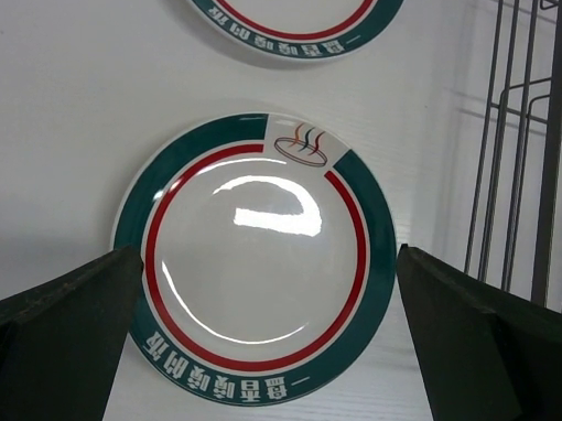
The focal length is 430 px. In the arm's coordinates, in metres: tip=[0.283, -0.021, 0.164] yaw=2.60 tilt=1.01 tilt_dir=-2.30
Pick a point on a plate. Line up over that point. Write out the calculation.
Plate: at (258, 223)
Where the gripper would land: (211, 254)
Error right in the image ≈ 0.033 m
Error up in the image ≈ 0.022 m
Image right, in the arm's axes = (cos(yaw), sin(yaw)) = (cos(2.60), sin(2.60)) = (-0.857, 0.516)
Image up, in the arm's axes = (-sin(yaw), cos(yaw)) = (-0.516, -0.857)
Move = error right · image right + error up · image up = 0.033 · (-0.857, 0.516) + 0.022 · (-0.516, -0.857) = (-0.040, -0.002) m
New position = tip + move = (0.283, -0.021) + (-0.040, -0.002) = (0.243, -0.023) m
Distance to move = √((-0.040)² + (-0.002)²) = 0.040 m
Lined up before moving (within 0.02 m)? 0.040 ≥ 0.02, so no
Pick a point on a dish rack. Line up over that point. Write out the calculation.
Dish rack: at (554, 158)
Where the gripper would land: (211, 254)
Error right in the image ≈ 0.198 m
Error up in the image ≈ 0.056 m
Image right, in the arm's axes = (cos(yaw), sin(yaw)) = (cos(2.60), sin(2.60)) = (-0.857, 0.516)
Image up, in the arm's axes = (-sin(yaw), cos(yaw)) = (-0.516, -0.857)
Move = error right · image right + error up · image up = 0.198 · (-0.857, 0.516) + 0.056 · (-0.516, -0.857) = (-0.199, 0.054) m
New position = tip + move = (0.283, -0.021) + (-0.199, 0.054) = (0.084, 0.033) m
Distance to move = √((-0.199)² + 0.054²) = 0.206 m
Lined up before moving (within 0.02 m)? 0.206 ≥ 0.02, so no
